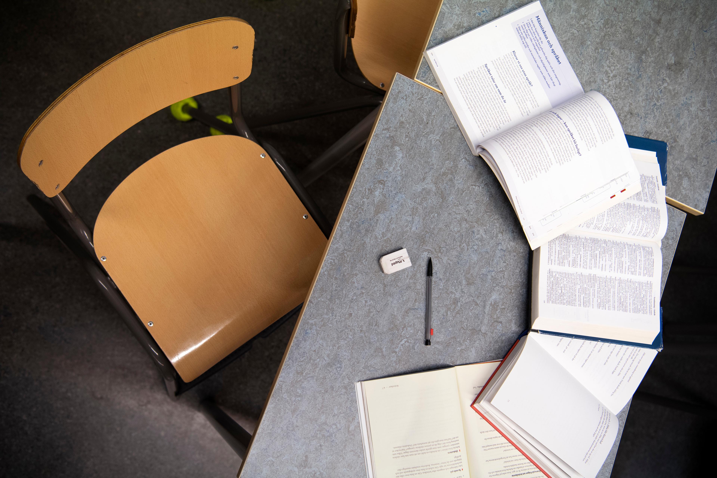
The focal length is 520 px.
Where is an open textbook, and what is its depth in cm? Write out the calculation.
Pixel: (606, 268)
Edge pixels: (566, 332), (659, 170)
Size in the image = sqrt((659 - 566)^2 + (332 - 170)^2) = 187 px
Actual size ≈ 29.6 cm
Distance from the camera = focal length * actual size / size in the image = 520 * 29.6 / 187 = 82.3 cm
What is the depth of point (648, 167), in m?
0.873
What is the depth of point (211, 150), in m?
0.950
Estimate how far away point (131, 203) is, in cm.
91.6
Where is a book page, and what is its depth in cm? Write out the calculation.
Pixel: (565, 165)
Edge pixels: (515, 207), (619, 122)
Size in the image = sqrt((619 - 515)^2 + (207 - 122)^2) = 134 px
Actual size ≈ 20.5 cm
Distance from the camera = focal length * actual size / size in the image = 520 * 20.5 / 134 = 79.6 cm
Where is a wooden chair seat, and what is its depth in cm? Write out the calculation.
Pixel: (208, 247)
Edge pixels: (197, 376), (212, 137)
Size in the image = sqrt((212 - 197)^2 + (376 - 137)^2) = 239 px
Actual size ≈ 43.6 cm
Distance from the camera = focal length * actual size / size in the image = 520 * 43.6 / 239 = 94.9 cm
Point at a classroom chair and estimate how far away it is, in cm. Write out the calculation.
Pixel: (183, 211)
Edge pixels: (129, 49), (247, 443)
Size in the image = sqrt((247 - 129)^2 + (443 - 49)^2) = 411 px
Actual size ≈ 73.8 cm
Distance from the camera = focal length * actual size / size in the image = 520 * 73.8 / 411 = 93.4 cm
